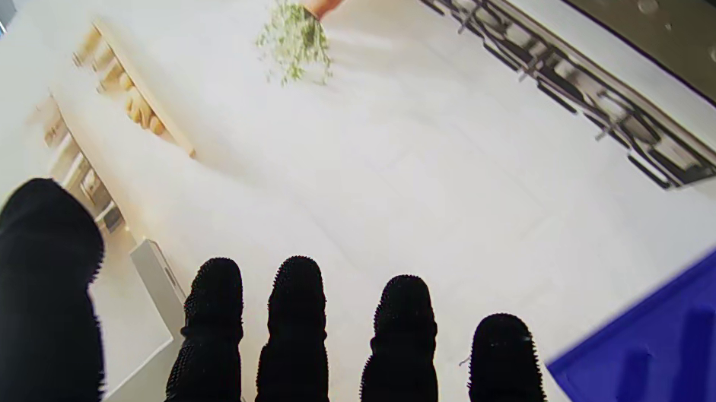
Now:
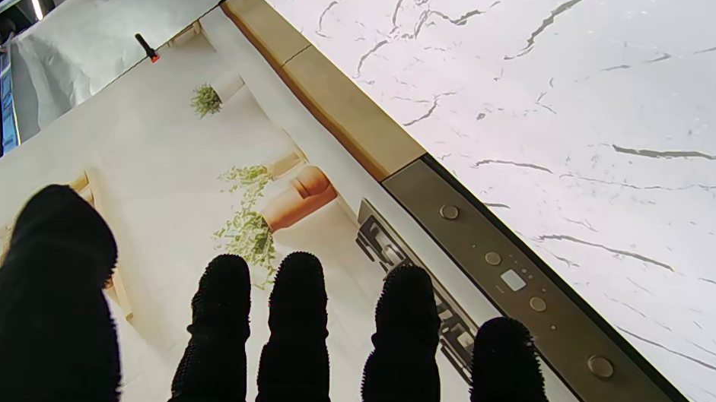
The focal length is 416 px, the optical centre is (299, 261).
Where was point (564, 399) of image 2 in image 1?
[681, 100]
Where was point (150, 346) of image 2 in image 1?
[220, 173]
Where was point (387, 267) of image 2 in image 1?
[461, 19]
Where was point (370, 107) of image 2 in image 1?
out of view
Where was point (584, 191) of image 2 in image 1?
out of view
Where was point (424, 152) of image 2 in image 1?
out of view
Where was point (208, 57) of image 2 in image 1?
out of view
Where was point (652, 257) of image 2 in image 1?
out of view
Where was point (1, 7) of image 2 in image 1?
out of view
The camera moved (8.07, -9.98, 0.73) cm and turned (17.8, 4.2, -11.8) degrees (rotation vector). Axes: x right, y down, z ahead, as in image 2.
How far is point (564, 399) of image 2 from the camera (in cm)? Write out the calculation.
In image 1: (681, 100)
Lens distortion: too large to triangulate
Depth: about 46.0 cm
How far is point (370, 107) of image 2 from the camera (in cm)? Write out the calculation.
In image 1: out of view, so can't triangulate
Depth: about 76.4 cm
